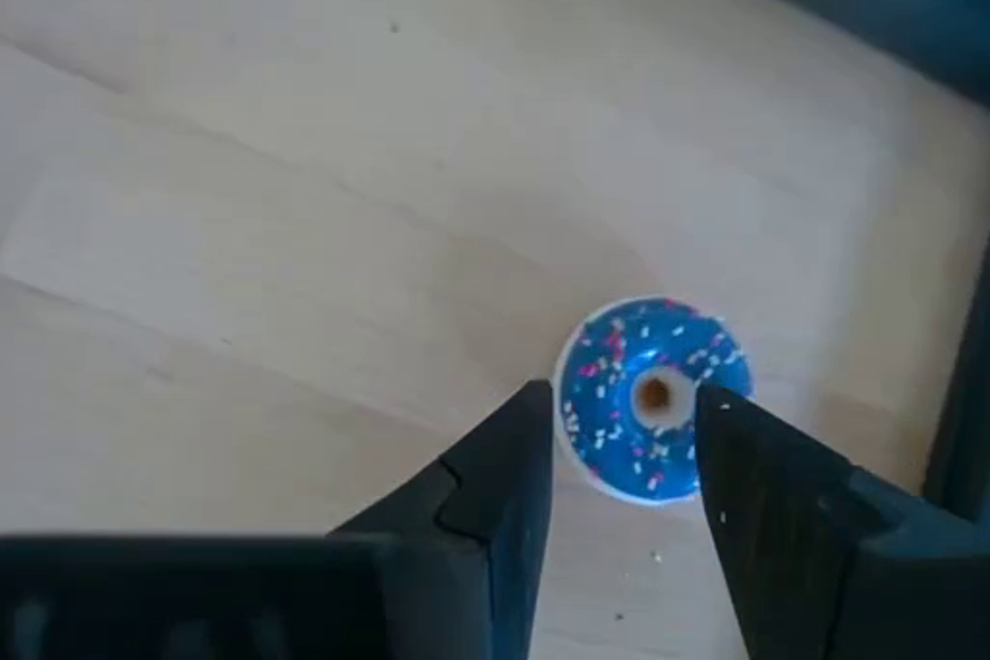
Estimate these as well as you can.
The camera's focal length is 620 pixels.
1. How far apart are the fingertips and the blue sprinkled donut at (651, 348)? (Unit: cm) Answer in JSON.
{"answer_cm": 2.6}
